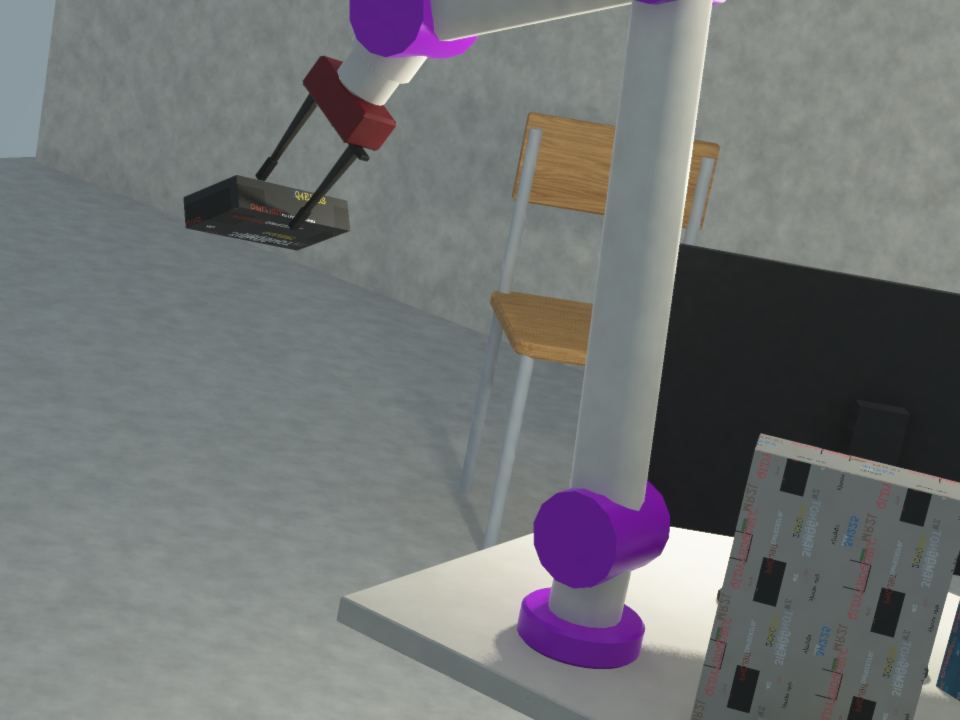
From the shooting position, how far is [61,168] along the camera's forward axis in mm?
6617

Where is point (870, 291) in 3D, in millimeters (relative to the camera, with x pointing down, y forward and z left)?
(-73, 2058, -417)

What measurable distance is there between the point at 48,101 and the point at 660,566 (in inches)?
188.55

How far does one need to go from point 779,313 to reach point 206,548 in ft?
6.131

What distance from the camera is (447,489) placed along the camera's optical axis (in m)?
4.256

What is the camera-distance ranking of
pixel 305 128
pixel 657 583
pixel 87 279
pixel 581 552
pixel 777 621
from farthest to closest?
pixel 305 128, pixel 87 279, pixel 657 583, pixel 581 552, pixel 777 621

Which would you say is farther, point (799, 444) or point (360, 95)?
point (360, 95)

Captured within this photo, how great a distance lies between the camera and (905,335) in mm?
2072

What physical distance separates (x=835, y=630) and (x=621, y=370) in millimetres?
328

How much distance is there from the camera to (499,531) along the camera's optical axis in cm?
406.6

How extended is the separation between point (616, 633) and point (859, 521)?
315mm

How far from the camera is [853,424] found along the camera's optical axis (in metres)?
2.079

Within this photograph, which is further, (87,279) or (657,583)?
(87,279)

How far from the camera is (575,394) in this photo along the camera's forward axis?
5.173m

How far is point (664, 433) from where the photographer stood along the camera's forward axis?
209.6 cm

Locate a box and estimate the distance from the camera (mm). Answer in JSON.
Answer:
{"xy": [263, 213], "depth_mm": 2136}

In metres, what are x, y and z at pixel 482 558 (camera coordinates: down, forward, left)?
(0.227, 2.205, -0.003)

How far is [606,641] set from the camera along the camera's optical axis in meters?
1.960
